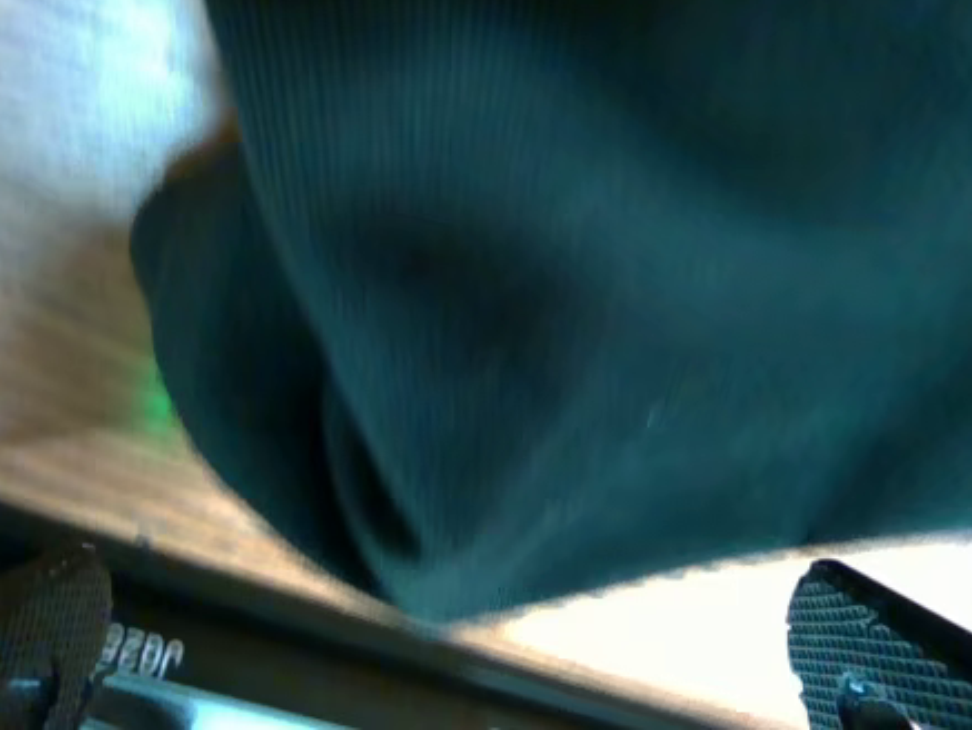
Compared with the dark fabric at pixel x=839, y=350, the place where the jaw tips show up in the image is lower.
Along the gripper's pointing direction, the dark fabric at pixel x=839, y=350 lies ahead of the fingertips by 1.6 centimetres.
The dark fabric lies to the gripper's right.
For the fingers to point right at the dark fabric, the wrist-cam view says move up.
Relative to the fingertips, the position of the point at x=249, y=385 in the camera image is higher.
